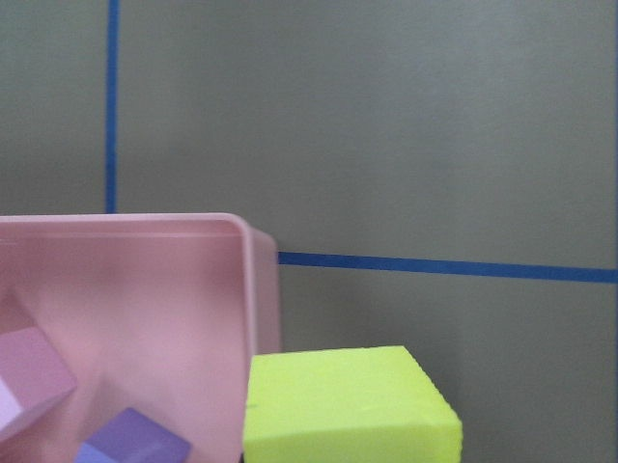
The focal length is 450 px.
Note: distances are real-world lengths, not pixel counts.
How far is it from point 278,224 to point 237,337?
0.10 metres

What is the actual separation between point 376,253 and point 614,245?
0.546 feet

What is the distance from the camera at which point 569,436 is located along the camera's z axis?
314 millimetres

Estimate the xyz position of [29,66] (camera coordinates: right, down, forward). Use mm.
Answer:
(-247, -145, 391)

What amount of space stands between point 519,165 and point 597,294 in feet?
0.35

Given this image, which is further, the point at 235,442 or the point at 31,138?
the point at 31,138

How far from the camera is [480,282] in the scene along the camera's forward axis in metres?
0.33

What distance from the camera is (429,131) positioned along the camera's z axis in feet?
1.10

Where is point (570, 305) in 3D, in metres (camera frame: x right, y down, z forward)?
(0.186, 0.054, 0.316)

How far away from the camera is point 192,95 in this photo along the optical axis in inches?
14.42

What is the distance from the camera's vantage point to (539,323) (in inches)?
12.56

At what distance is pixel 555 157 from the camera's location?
1.049 feet

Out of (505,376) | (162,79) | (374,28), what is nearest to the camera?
(505,376)

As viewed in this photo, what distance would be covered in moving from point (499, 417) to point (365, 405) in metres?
0.26

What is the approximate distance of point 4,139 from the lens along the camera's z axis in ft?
1.29

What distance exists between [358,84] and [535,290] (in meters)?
0.20

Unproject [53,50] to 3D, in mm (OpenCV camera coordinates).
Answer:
(-223, -157, 387)

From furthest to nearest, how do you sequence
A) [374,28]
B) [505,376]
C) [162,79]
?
[162,79]
[374,28]
[505,376]

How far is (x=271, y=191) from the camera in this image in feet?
1.16

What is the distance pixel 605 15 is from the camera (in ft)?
1.04

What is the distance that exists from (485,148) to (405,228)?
8.3 centimetres

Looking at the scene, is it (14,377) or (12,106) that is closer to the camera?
(14,377)

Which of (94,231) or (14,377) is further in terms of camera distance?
(94,231)
